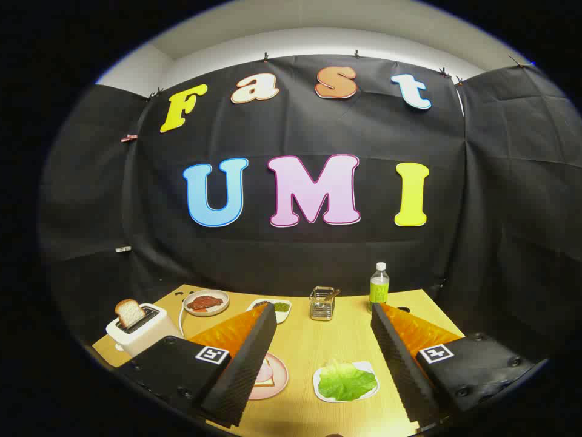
### Compared with the wooden bench seen at (322, 340), is the small white tray seen at (366, 366) closer to the camera? Format: JSON
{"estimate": true}

### Of the two, point (362, 159) and the green bottle seen at (379, 286), which one is farther back? Format: JSON
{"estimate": "point (362, 159)"}

### In three-dimensional space, how far apart are the green bottle seen at (379, 286) and the small white tray seen at (366, 366) in mm? Format: JSON
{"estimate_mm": 295}

### quick check: point (386, 126) or point (188, 326) closer to cam? Format: JSON
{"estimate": "point (188, 326)"}

### How far into the scene is point (170, 261), counting from the camera in mm? Format: JSON
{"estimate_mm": 955}

